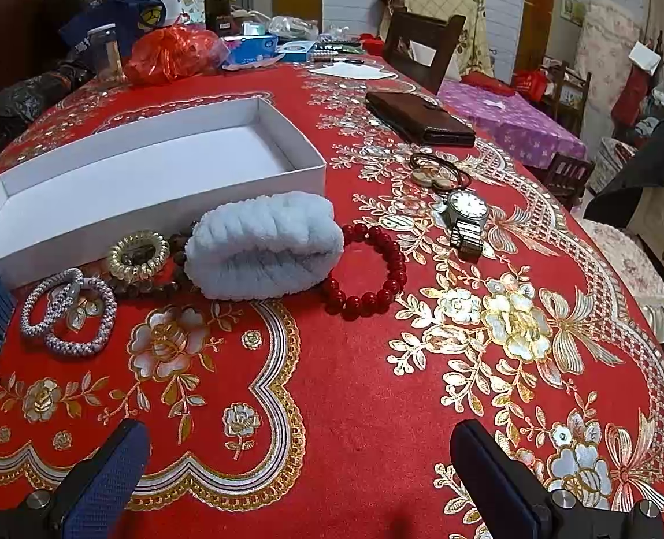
more distant: point (8, 286) or the brown wallet at (418, 119) = The brown wallet at (418, 119).
more distant: the pale blue scrunchie at (263, 249) or the watch at (464, 217) = The watch.
more distant: point (130, 117) or point (34, 176) = Point (130, 117).
more distant: point (210, 495) or point (457, 122) = Point (457, 122).
more distant: point (354, 46) or point (146, 303) = Point (354, 46).
